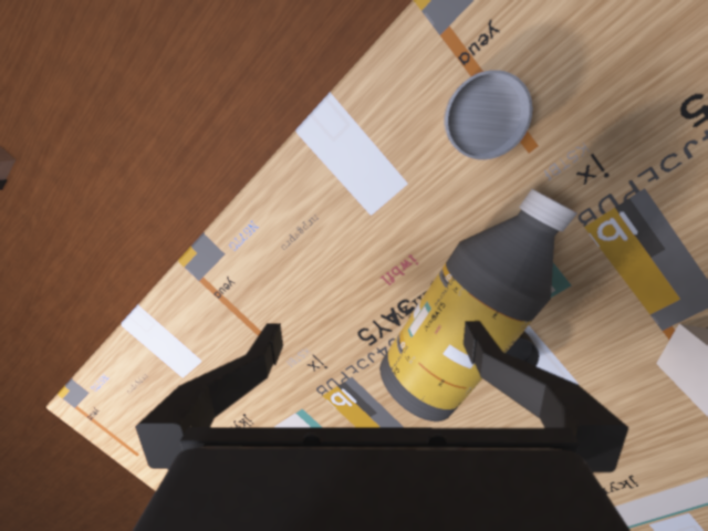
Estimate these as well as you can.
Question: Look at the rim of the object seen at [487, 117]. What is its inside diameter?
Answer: 2 in

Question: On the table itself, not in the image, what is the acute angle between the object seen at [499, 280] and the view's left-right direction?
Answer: 65°

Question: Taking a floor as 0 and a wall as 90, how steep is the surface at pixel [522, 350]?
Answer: 0°

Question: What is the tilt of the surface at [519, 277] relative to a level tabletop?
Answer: 32°

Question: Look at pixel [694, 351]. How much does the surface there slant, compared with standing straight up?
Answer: 0°

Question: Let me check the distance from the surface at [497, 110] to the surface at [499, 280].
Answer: 4 in

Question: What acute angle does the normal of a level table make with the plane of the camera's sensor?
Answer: 65°

